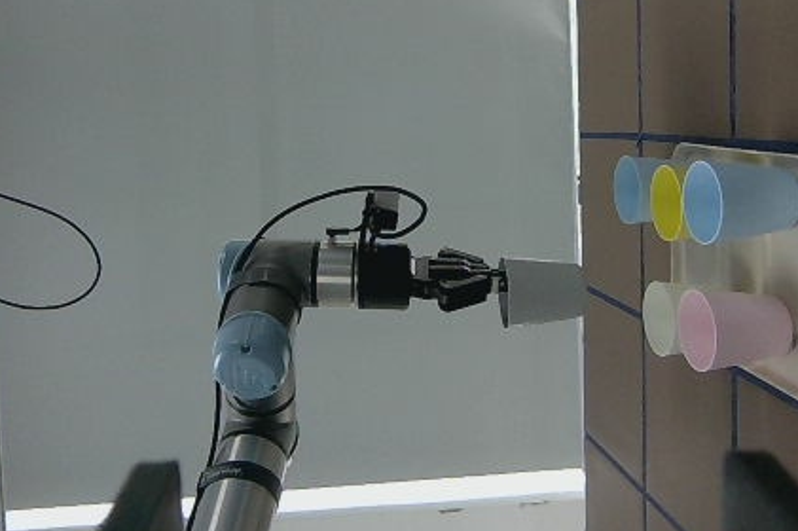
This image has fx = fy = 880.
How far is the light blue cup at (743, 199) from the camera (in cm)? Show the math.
Actual size ≈ 6.7 cm
Edges: (743, 164), (743, 238)
Apparent size = 238 - 164 = 74 px
Depth = focal length × actual size / apparent size = 880 × 6.7 / 74 = 79.7 cm
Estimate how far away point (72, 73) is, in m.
2.480
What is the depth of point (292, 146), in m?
2.536
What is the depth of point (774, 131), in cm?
83.6
